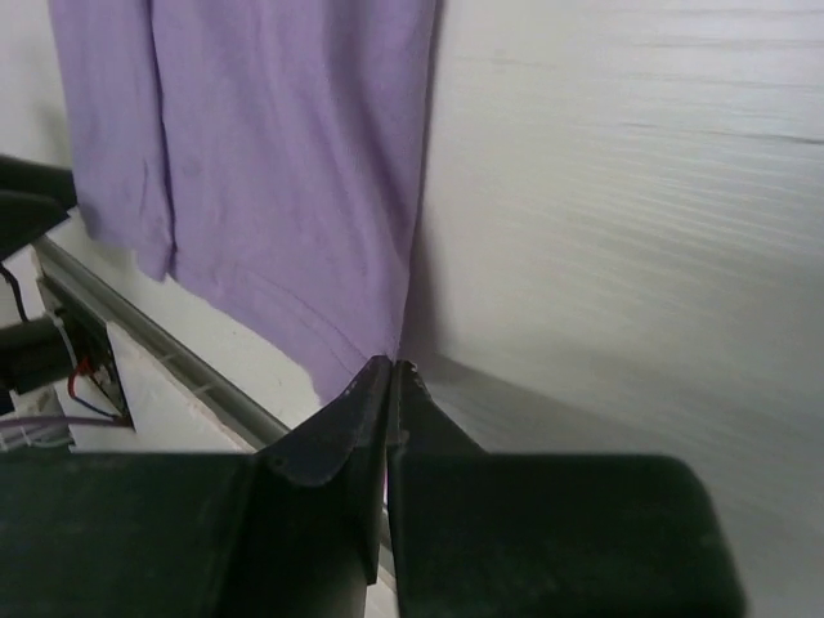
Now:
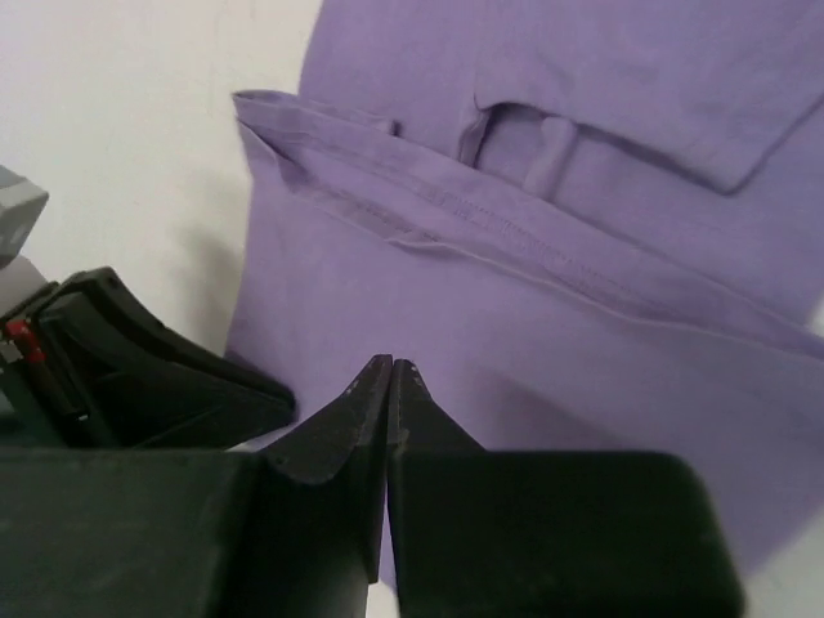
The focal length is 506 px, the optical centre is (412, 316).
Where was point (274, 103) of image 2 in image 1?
out of view
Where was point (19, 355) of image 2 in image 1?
moved
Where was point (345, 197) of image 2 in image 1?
out of view
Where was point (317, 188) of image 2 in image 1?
out of view
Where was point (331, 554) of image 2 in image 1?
on the gripper
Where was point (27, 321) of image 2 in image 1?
moved
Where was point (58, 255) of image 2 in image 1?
out of view
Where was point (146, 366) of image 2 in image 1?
out of view
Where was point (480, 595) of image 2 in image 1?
on the gripper
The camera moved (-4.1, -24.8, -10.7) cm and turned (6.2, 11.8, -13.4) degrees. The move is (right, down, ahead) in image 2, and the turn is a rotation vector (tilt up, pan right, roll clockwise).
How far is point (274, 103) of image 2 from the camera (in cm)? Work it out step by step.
In image 1: out of view, so can't triangulate
Depth ≈ 26.6 cm
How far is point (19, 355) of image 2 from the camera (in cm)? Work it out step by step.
In image 1: it moved, so can't triangulate
Depth ≈ 22.3 cm
